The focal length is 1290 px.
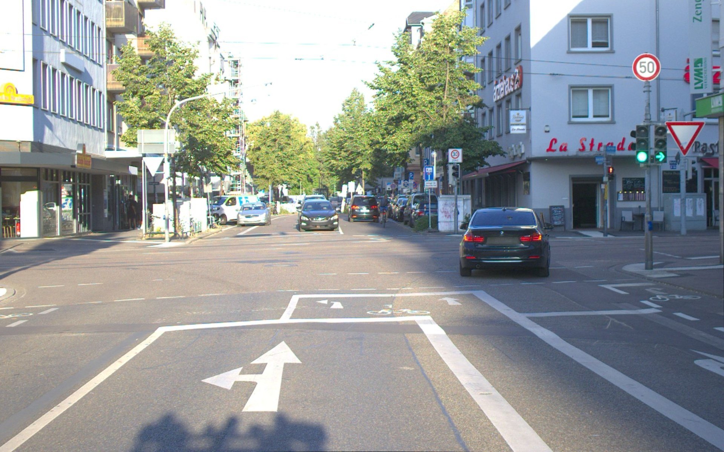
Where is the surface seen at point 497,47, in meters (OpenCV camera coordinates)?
(7.73, -9.69, 72.38)

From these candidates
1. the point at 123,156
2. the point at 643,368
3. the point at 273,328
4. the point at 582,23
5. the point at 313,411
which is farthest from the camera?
the point at 123,156

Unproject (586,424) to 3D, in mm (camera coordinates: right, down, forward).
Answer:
(1583, 1408, 9008)

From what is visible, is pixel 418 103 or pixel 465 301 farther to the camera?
pixel 418 103

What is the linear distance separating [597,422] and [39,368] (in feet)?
18.5

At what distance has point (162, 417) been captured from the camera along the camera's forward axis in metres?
9.20

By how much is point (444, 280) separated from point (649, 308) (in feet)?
19.5

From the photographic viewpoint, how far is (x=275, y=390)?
10.2 metres

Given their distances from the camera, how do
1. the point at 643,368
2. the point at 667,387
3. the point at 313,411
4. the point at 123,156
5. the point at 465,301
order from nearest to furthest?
the point at 313,411, the point at 667,387, the point at 643,368, the point at 465,301, the point at 123,156

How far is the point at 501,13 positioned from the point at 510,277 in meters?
48.0

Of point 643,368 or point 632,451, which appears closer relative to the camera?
point 632,451

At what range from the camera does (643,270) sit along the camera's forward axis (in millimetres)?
26873

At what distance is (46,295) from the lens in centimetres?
2169

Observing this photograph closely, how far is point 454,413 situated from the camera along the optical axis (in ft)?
30.7

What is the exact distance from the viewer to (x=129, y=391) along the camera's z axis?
1056 cm

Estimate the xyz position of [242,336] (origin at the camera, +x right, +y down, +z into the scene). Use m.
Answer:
(-1.31, 1.29, 14.49)

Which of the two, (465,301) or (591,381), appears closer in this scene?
(591,381)

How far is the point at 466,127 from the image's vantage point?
59.5 metres

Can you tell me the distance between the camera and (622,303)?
65.0ft

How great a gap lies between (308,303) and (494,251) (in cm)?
703

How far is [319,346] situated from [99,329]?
368cm

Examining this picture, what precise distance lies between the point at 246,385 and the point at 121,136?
56009 mm

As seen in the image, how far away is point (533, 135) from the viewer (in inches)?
2337
